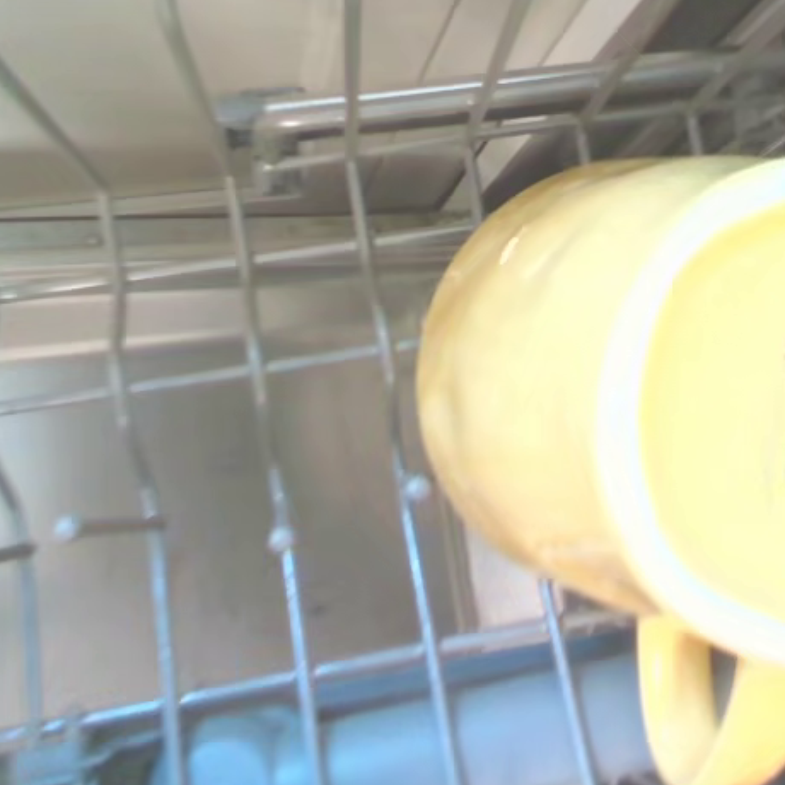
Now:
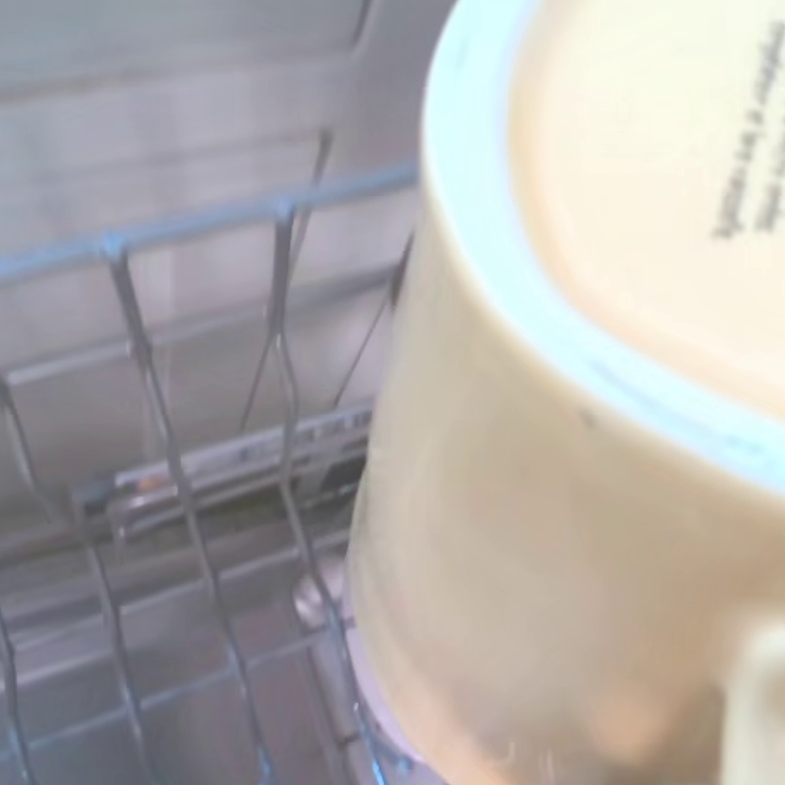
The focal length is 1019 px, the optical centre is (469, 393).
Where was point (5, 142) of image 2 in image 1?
out of view
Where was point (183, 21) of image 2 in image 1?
out of view
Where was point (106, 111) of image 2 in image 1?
out of view
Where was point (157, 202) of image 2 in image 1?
out of view
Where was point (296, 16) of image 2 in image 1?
out of view
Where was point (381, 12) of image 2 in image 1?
out of view
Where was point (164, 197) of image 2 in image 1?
out of view
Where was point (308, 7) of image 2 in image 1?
out of view
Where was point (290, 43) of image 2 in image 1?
out of view
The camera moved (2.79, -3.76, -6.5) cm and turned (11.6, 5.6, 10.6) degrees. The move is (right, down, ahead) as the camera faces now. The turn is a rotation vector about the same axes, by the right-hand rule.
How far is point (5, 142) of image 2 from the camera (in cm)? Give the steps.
In image 1: out of view, so can't triangulate
Depth by eye ≈ 28.7 cm
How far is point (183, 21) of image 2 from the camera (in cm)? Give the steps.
In image 1: out of view, so can't triangulate
Depth by eye ≈ 26.7 cm
